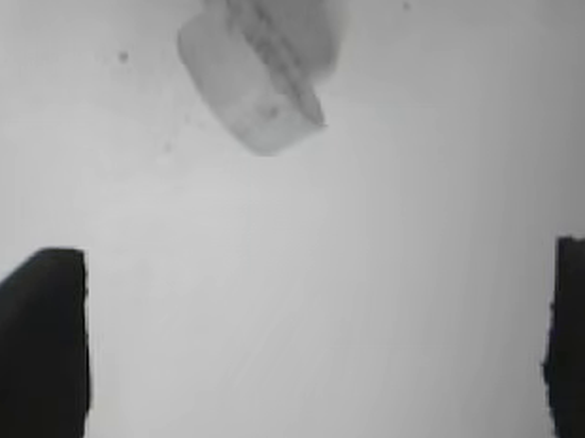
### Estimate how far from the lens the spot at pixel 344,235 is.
19 cm

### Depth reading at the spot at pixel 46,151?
18 cm

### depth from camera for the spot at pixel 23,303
10 cm

